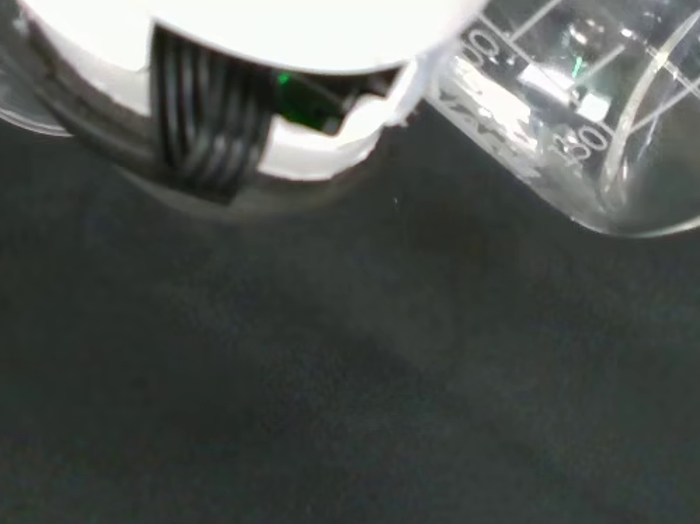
Depth reading at the point at (204, 377)?
It's roughly 22.4 cm from the lens.
Depth reading at the point at (509, 336)?
It's roughly 26.1 cm from the lens.
Depth reading at the point at (184, 271)?
It's roughly 22.8 cm from the lens.
Depth reading at the point at (664, 373)?
It's roughly 27.9 cm from the lens.
Depth reading at the point at (340, 428)?
It's roughly 23.5 cm from the lens.
Depth reading at the point at (142, 383)?
It's roughly 21.9 cm from the lens.
